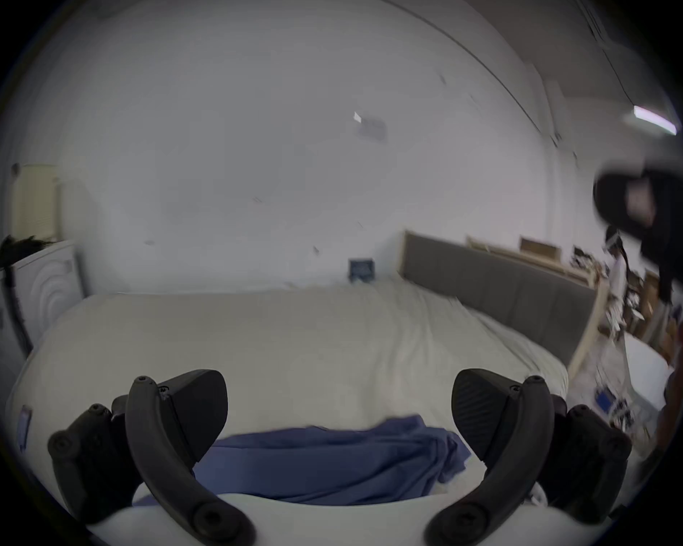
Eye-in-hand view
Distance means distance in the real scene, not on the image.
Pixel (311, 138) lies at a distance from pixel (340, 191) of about 35.6 cm.
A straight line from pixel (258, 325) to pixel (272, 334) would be 7.7 cm long.
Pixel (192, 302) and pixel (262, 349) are 49.1 cm apart.
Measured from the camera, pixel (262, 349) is 55.8 cm away.
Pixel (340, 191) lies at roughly 112.9 cm from the camera.
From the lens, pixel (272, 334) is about 64.2 cm away.
